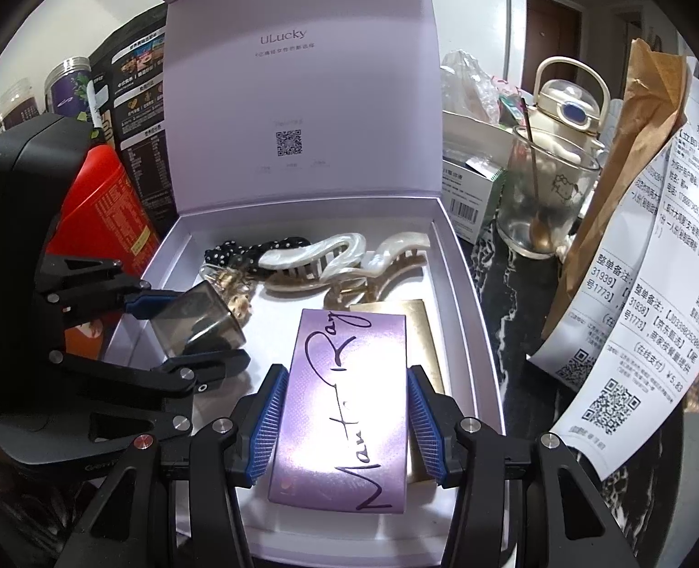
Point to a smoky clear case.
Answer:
(198,320)

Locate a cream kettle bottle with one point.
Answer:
(572, 108)

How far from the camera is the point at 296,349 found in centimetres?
12.0

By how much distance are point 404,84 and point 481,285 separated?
169 mm

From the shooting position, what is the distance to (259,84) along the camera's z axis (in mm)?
162

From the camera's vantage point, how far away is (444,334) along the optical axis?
0.183m

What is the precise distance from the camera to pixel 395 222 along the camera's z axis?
21.6 cm

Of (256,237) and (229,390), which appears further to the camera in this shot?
(256,237)

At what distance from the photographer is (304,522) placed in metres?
0.112

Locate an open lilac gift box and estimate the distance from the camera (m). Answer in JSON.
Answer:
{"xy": [467, 304], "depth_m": 0.149}

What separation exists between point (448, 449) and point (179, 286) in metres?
0.233

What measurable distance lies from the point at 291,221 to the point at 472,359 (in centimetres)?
16.6

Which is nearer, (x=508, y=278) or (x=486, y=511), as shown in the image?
(x=486, y=511)

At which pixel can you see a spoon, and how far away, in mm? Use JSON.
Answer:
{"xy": [541, 234], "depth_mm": 221}

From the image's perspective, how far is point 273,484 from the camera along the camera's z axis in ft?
0.264

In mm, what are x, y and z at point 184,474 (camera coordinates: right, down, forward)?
(-48, 55, 57)

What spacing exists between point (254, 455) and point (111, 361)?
0.142 m

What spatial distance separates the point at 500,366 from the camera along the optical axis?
170 millimetres

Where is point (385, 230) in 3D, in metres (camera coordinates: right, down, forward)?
(0.029, -0.043, 0.221)

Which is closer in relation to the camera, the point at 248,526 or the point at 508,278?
the point at 248,526

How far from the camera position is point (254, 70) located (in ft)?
0.513
